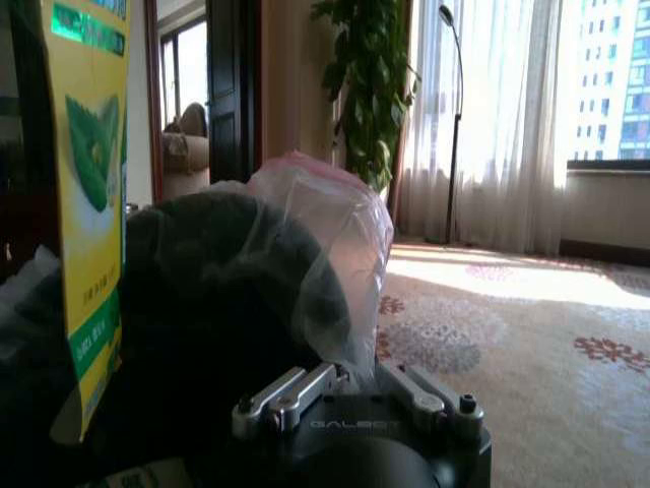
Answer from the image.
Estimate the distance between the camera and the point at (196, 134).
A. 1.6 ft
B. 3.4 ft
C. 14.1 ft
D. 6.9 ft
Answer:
C
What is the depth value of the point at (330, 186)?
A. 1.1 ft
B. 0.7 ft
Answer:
B
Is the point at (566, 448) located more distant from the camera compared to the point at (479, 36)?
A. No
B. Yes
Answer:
A
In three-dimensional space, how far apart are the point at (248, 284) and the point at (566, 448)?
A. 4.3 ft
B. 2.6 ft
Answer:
B
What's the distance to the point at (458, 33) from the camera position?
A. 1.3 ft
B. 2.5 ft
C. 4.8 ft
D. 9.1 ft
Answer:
D
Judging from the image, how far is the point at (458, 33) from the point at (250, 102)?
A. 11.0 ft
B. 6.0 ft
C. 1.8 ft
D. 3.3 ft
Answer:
B
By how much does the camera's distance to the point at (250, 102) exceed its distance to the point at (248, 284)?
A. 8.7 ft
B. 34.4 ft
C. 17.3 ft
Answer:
A
